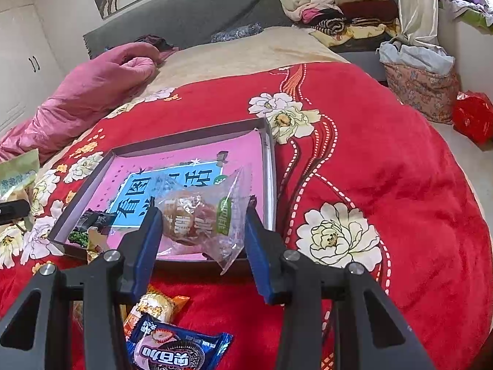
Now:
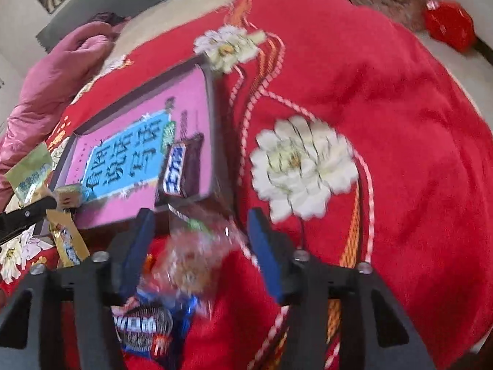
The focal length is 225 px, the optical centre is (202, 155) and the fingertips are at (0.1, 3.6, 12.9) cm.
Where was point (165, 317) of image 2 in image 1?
[198, 354]
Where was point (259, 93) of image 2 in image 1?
[311, 173]
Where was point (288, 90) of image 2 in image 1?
[336, 175]
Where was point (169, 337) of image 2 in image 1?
out of view
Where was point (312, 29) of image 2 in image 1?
[363, 121]
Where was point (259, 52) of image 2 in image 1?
[314, 132]
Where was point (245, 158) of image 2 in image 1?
[293, 230]
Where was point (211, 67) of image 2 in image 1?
[270, 134]
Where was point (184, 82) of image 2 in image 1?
[240, 140]
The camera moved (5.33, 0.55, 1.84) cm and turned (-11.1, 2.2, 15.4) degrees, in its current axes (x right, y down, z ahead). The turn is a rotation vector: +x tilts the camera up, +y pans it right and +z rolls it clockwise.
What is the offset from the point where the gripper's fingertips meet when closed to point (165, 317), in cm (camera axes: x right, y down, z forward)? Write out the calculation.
Match in image 1: (198, 354)
Lens distortion: too large to triangulate
Estimated depth ≈ 12.3 cm
Right of the camera ≈ -2.6 cm
Down from the camera ≈ 11.2 cm
Offset = (right, down, depth) − fingertips = (-2.6, 11.2, 12.3) − (0.1, 3.6, 12.9) = (-2.7, 7.6, -0.6) cm
Between the fingers? no
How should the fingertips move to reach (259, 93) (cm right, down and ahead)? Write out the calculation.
Match in image 1: (311, 173)
Lens distortion: too large to triangulate
Estimated depth ≈ 21.2 cm
Right of the camera ≈ 5.7 cm
Down from the camera ≈ -6.1 cm
Offset = (right, down, depth) − fingertips = (5.7, -6.1, 21.2) − (0.1, 3.6, 12.9) = (5.6, -9.7, 8.3) cm
Between the fingers? no
